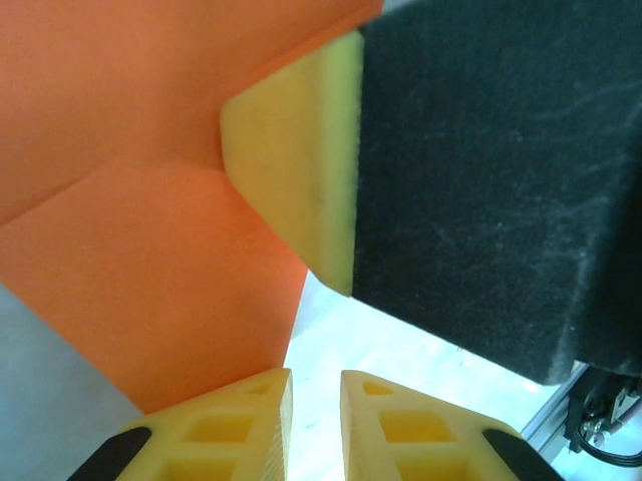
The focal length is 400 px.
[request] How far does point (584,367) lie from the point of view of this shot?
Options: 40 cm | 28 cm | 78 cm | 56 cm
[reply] 28 cm
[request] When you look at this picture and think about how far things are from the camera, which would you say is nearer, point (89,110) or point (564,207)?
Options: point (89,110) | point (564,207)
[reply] point (564,207)
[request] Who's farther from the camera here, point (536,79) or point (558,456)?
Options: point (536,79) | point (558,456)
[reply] point (558,456)
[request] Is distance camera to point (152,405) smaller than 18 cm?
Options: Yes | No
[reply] Yes
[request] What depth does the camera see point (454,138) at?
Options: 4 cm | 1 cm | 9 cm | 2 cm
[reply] 4 cm
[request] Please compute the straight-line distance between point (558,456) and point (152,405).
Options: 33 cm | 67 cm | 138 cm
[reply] 33 cm
